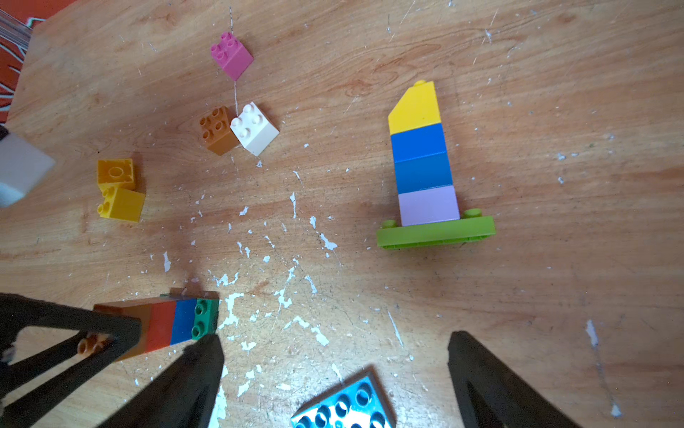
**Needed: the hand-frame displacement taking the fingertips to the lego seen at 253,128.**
0.076 m to the left / 0.051 m up / 0.162 m forward

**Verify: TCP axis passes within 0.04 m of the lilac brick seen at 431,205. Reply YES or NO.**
NO

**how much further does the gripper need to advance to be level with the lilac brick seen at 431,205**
0.066 m

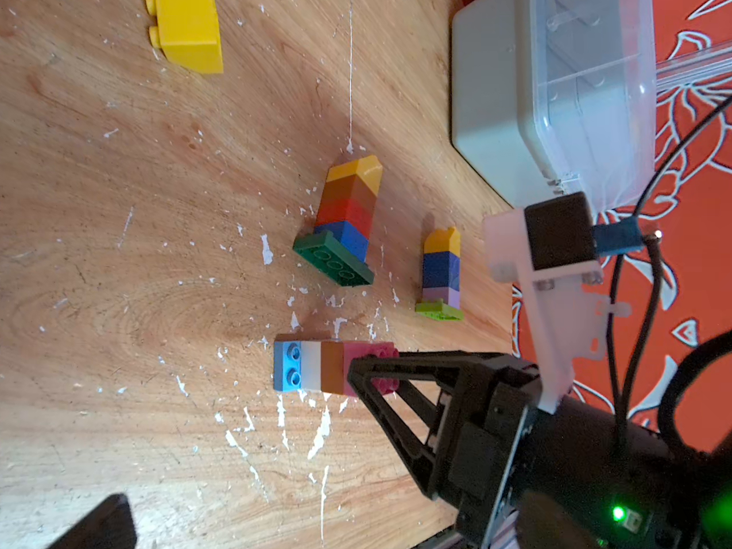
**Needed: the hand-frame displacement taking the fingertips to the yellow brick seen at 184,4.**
0.072 m to the left / 0.123 m up / 0.180 m forward

